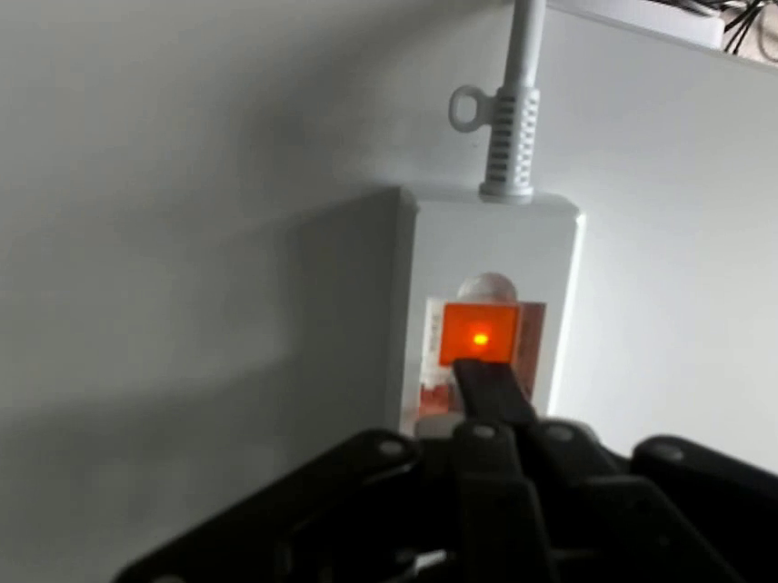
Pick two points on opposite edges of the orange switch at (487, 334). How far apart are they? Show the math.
Actual size ≈ 2.1 cm
Opposite edges: (441, 334), (515, 335)
Size in pixels = sqrt((515 - 441)^2 + (335 - 334)^2) = 74 px
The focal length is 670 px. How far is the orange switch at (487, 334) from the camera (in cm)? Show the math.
Depth = focal length * actual size / size in pixels = 670 * 2.1 / 74 = 19.0 cm
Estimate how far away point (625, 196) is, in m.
0.21
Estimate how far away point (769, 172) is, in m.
0.21
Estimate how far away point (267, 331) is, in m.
0.23
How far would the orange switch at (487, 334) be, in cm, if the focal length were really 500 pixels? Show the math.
Depth = focal length * actual size / size in pixels = 500 * 2.1 / 74 = 14.2 cm
